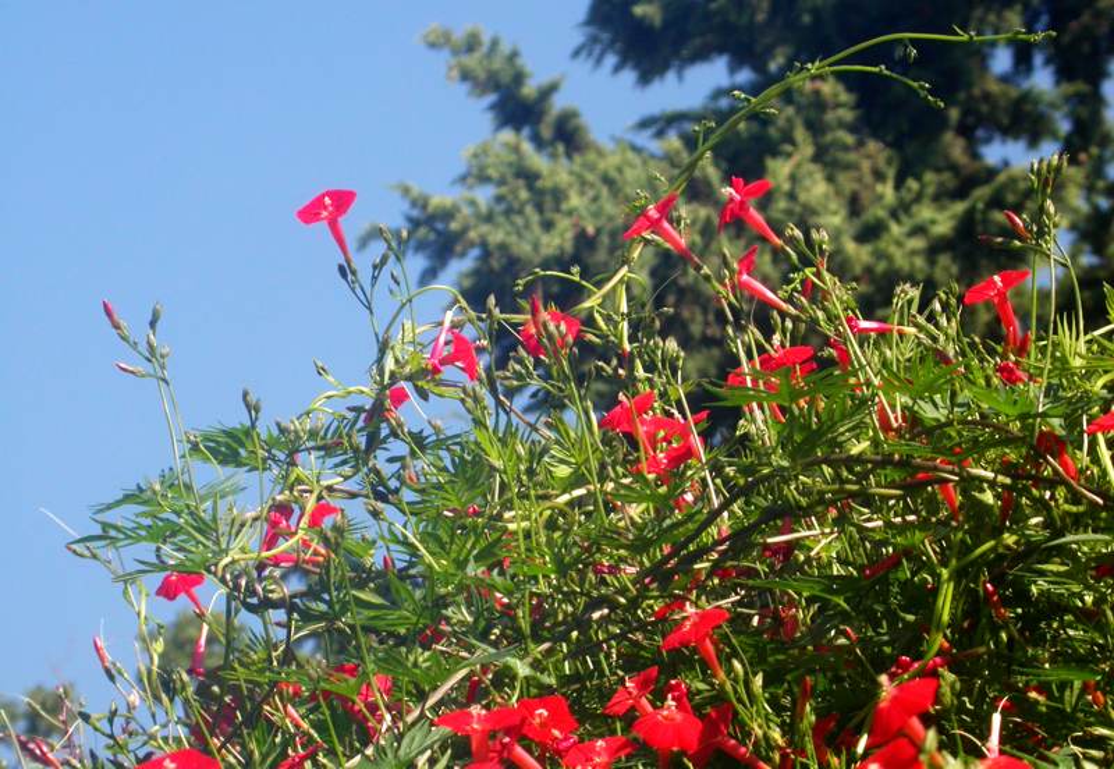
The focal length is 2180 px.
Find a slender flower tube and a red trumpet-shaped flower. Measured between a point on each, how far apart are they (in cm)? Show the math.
Slender flower tube: pixel (662, 227), depth ~ 98.2 cm
Red trumpet-shaped flower: pixel (479, 725), depth ~ 78.3 cm
Difference across the image ~ 20.7 cm
Depth difference = 98.2 - 78.3 = 19.9 cm
Straight-line distance = sqrt(difference across the image**2 + depth difference**2) = sqrt(20.7**2 + 19.9**2) = 28.7 cm
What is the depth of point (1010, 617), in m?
0.816
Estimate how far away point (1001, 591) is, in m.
0.816
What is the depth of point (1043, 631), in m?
0.815
